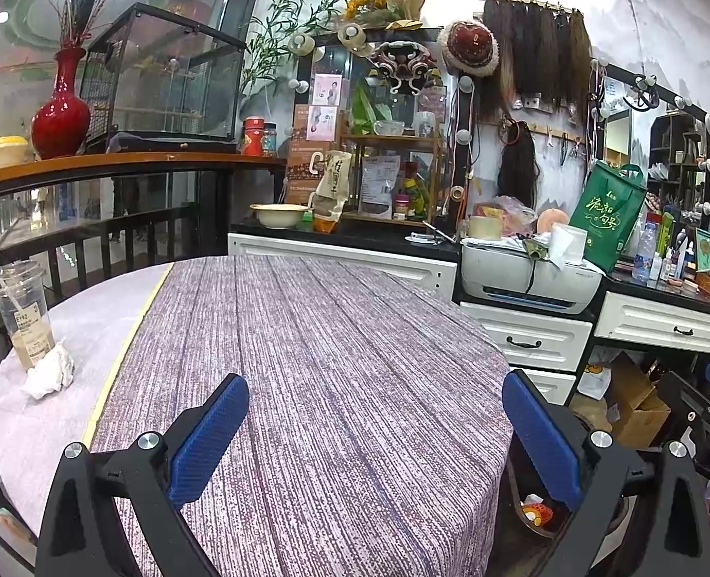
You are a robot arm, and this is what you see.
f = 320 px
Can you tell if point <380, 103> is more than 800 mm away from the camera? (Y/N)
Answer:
Y
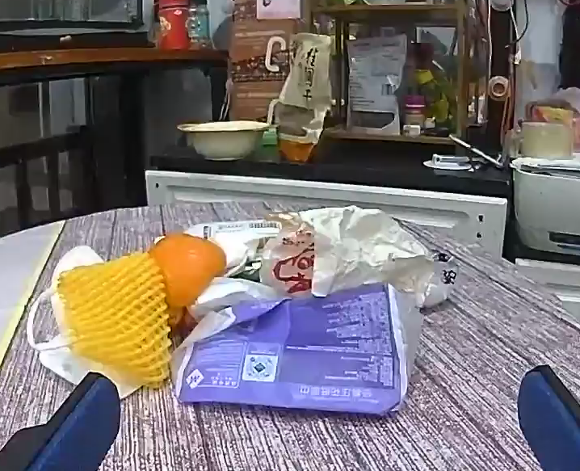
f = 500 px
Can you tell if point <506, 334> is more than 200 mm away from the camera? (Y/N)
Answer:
Y
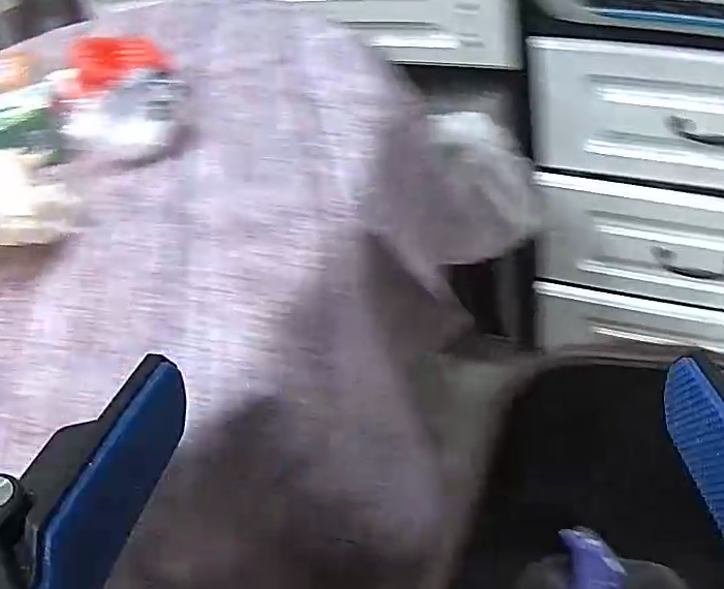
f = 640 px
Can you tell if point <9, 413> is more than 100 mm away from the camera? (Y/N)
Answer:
Y
